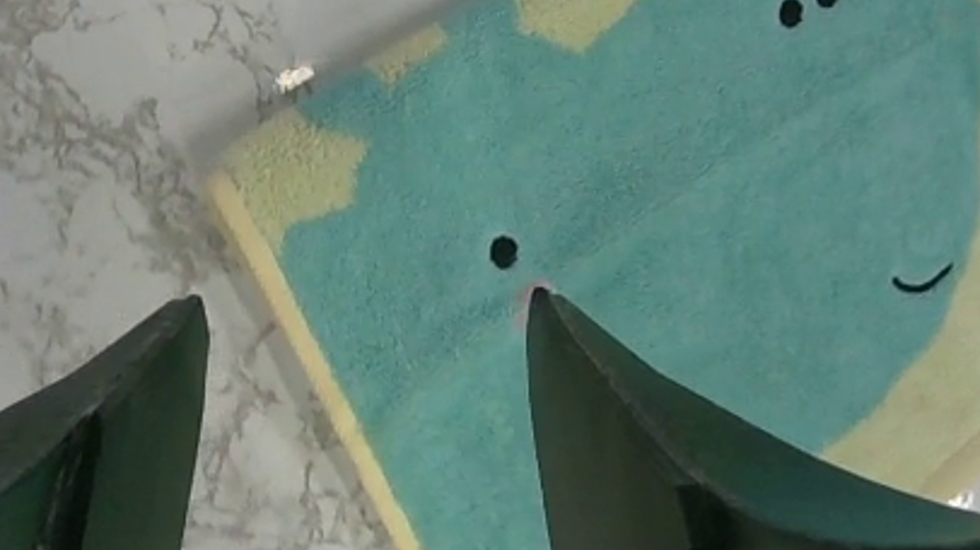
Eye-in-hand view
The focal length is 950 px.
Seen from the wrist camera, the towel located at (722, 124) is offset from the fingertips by 10 cm to the right.
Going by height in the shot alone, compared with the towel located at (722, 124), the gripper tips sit lower.
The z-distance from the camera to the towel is 27 cm.
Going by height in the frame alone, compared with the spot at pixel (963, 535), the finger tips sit higher.
